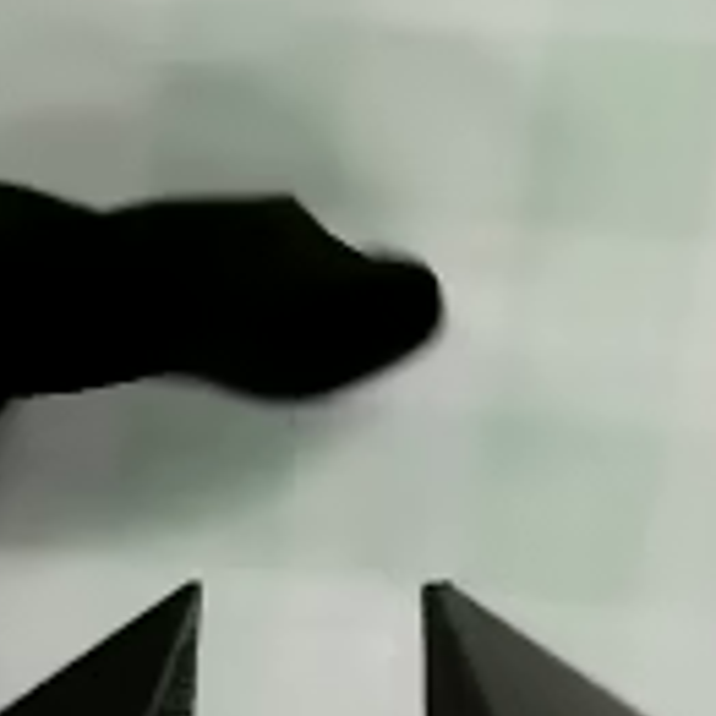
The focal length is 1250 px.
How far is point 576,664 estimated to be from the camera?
0.276m

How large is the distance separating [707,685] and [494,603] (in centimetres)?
5.0

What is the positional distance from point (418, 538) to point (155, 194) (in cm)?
9.3

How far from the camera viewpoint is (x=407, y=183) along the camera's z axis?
10.46 inches

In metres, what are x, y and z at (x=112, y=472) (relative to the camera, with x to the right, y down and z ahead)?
(-0.054, 0.025, 0.271)

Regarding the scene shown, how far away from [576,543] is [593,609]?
0.050ft

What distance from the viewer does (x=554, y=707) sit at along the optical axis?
147mm

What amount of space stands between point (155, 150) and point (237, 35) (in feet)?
0.097

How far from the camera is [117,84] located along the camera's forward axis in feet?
0.863

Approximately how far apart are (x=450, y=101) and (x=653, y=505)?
0.318 ft

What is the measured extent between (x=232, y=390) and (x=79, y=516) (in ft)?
0.144

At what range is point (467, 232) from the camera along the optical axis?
0.267 m

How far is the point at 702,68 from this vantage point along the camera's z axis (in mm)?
264

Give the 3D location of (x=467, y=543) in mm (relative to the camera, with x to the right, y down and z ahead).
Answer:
(24, 41, 273)

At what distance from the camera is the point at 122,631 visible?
0.558ft

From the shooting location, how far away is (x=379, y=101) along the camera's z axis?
0.264 metres

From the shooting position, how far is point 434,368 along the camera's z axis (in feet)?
0.885

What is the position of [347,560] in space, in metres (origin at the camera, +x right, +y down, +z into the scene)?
(-0.002, 0.044, 0.274)
